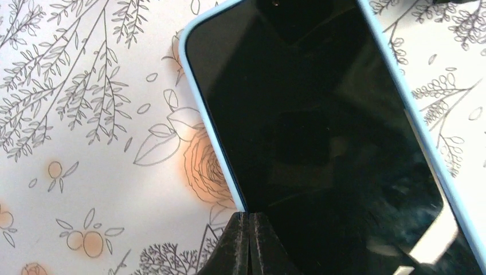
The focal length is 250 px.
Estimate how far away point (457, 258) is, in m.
0.088
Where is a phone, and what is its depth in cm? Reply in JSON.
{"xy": [331, 162], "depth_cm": 9.5}
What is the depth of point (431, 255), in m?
0.088
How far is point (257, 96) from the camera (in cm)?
10.2
